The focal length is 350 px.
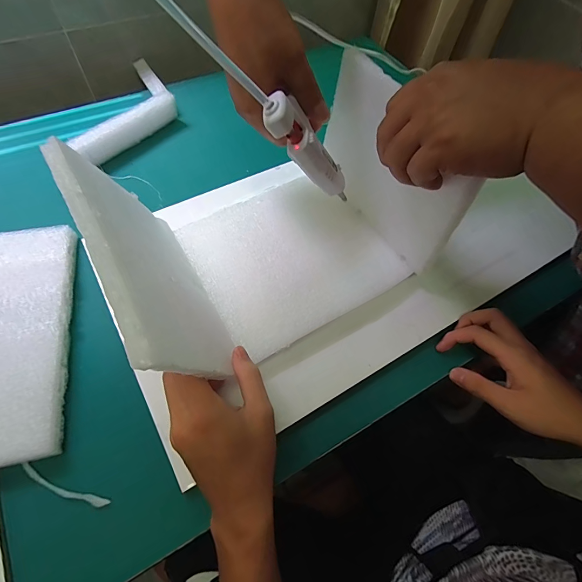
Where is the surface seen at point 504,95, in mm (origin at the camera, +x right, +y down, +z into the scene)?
(135, -124, 224)

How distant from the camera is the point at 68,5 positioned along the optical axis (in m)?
0.560

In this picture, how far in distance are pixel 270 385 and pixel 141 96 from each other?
1.730 feet

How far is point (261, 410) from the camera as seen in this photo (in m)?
0.283

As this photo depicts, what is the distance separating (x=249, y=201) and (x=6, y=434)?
320 millimetres

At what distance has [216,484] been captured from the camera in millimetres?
260

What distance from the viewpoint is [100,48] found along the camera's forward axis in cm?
60.9

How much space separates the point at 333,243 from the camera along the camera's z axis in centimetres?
40.5

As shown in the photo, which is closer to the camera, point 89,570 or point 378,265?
point 89,570

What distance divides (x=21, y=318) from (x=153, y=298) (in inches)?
7.96

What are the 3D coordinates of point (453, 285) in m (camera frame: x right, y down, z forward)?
(0.185, -0.006, 0.405)

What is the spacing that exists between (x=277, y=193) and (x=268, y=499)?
32.5cm

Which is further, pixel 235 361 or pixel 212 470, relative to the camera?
pixel 235 361

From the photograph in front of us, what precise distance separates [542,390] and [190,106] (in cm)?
59.9

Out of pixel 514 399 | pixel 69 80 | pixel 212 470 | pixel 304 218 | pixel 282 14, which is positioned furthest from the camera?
pixel 69 80

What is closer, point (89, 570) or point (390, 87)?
point (89, 570)

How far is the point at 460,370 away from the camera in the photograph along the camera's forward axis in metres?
0.360

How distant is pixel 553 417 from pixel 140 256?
0.368 m

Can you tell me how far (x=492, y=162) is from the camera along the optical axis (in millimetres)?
235

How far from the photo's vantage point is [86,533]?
0.914ft

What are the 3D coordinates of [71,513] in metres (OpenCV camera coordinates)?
(-0.175, 0.178, 0.284)

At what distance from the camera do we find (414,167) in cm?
26.5

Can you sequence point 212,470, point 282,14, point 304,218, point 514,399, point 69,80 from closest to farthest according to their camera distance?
point 212,470, point 282,14, point 514,399, point 304,218, point 69,80
